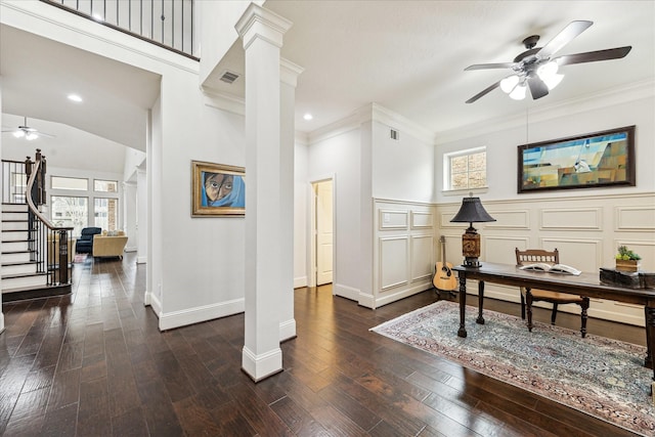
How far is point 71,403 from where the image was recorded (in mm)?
1756

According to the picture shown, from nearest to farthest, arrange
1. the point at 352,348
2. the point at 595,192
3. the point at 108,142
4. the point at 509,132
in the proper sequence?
the point at 352,348 < the point at 595,192 < the point at 509,132 < the point at 108,142

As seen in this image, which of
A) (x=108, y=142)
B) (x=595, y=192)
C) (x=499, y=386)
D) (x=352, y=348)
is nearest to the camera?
(x=499, y=386)

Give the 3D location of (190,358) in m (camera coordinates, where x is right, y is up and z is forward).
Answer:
(-1.24, -1.27, 2.35)

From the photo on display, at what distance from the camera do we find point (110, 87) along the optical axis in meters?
3.20

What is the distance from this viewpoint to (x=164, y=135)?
3.00 metres

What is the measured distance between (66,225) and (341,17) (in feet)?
43.3

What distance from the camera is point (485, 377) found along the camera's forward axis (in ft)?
6.84

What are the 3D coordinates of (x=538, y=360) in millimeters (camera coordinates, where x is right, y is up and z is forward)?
(1885, -1269, 2303)

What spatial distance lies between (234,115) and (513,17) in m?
3.13

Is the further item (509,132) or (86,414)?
(509,132)

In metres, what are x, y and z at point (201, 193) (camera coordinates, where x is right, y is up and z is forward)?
(-1.58, 0.31, 3.23)

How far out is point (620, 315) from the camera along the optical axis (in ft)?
10.6

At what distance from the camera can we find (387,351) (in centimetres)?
249

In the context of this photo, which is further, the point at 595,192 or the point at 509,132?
the point at 509,132

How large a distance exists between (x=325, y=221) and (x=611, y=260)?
13.5 feet

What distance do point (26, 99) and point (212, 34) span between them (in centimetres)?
290

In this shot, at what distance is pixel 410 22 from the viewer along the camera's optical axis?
223 centimetres

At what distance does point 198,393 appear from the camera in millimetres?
1875

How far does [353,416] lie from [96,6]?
6.89m

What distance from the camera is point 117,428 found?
1553 mm

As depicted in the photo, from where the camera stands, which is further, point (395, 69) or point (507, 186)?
point (507, 186)

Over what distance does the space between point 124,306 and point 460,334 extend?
4471 millimetres
